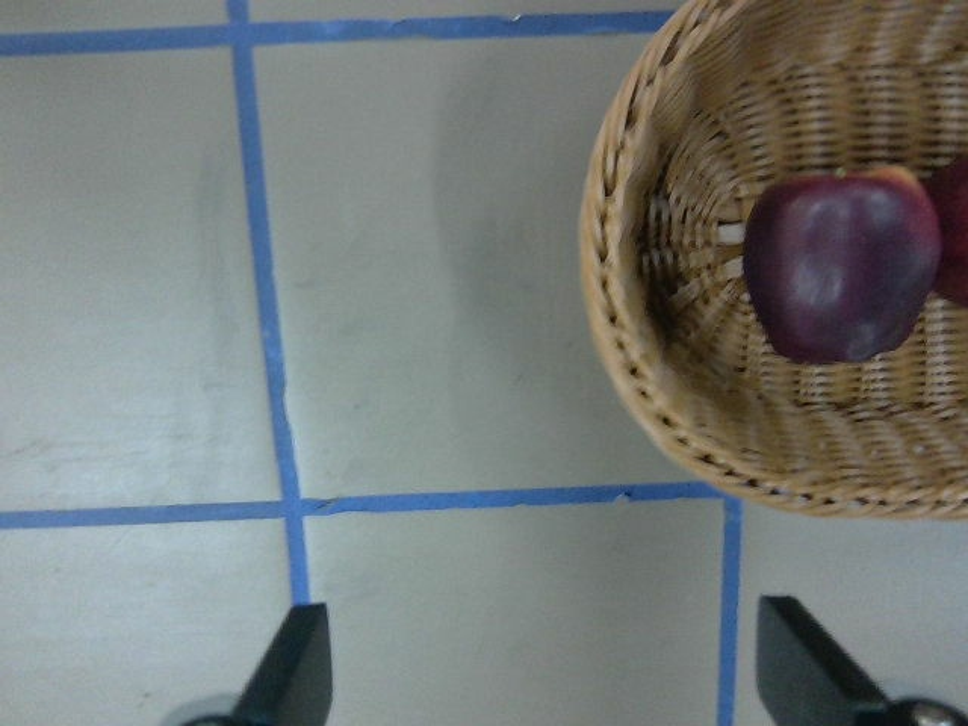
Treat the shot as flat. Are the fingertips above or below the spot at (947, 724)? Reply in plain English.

In the shot, the fingertips are above the spot at (947, 724).

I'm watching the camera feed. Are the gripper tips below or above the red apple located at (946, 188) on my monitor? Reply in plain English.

In the image, the gripper tips are below the red apple located at (946, 188).

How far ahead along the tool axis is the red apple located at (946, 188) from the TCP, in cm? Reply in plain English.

The gripper's remaining advance to be level with the red apple located at (946, 188) is 16.0 cm.

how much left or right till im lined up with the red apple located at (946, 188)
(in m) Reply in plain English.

Laterally, the red apple located at (946, 188) lies away from the gripper tips by 0.187 m right.

